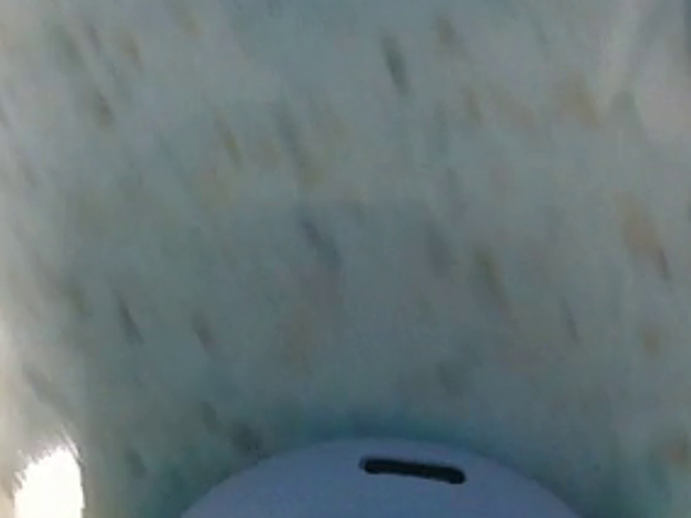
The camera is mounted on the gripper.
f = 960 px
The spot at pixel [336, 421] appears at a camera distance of 91 millimetres.
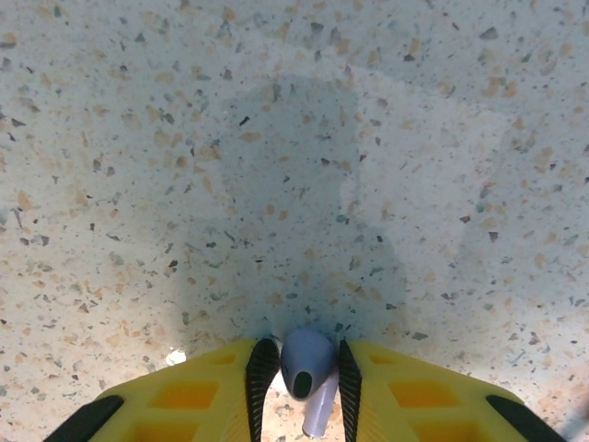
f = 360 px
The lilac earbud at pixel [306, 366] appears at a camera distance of 83 millimetres.
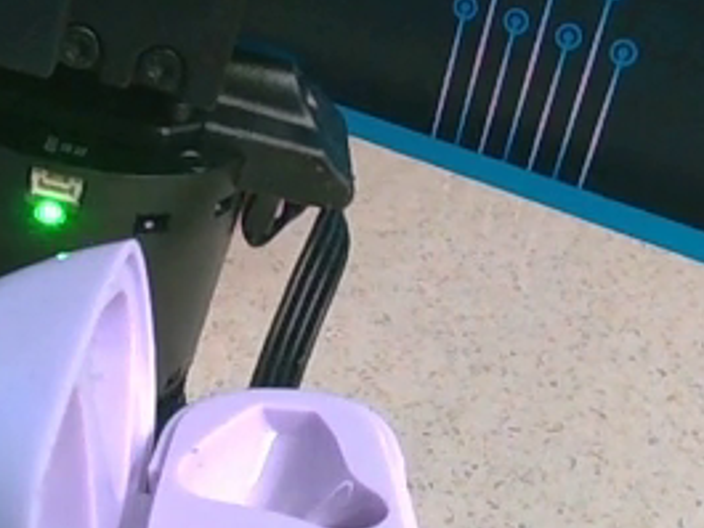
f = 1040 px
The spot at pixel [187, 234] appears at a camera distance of 151 millimetres.
